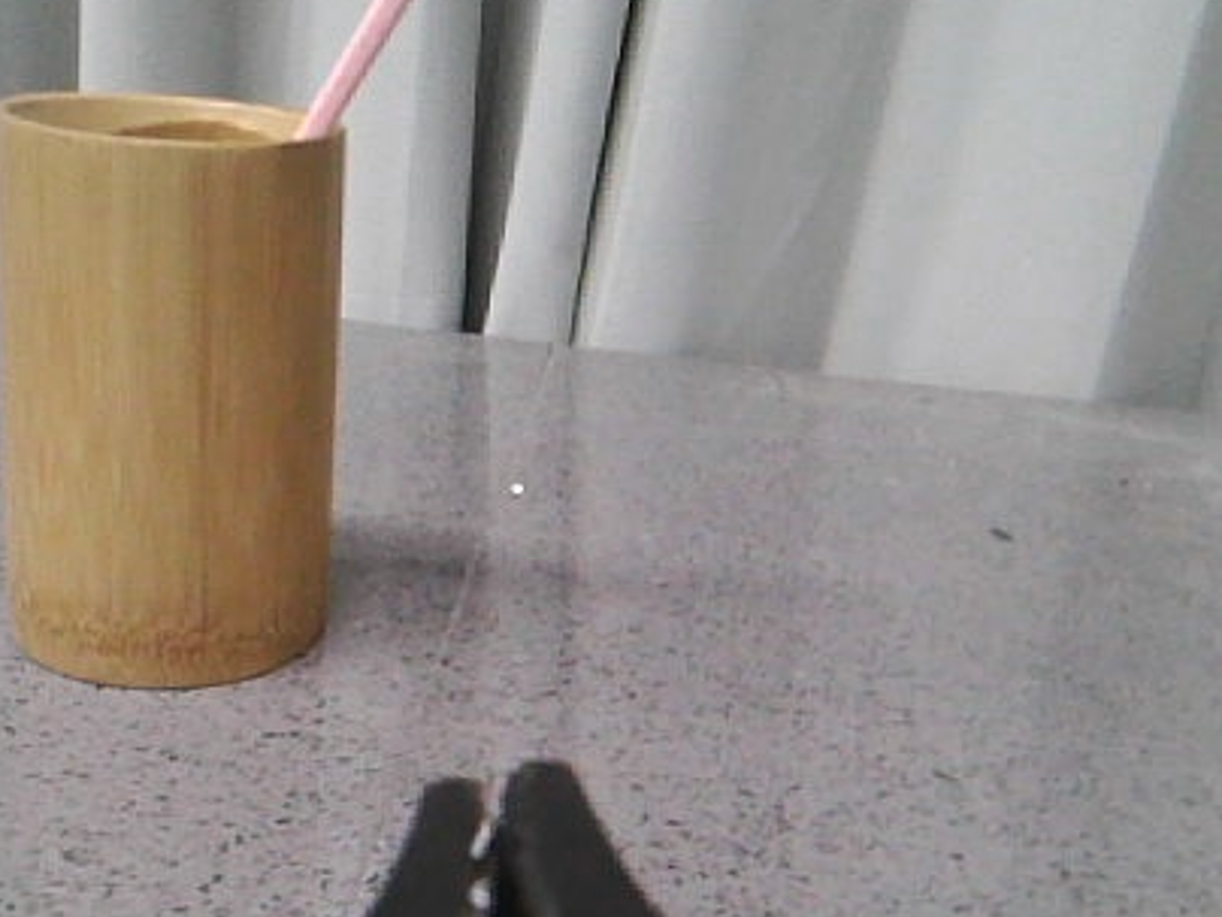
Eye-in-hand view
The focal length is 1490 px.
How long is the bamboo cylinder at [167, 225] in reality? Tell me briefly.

14.6 cm end to end.

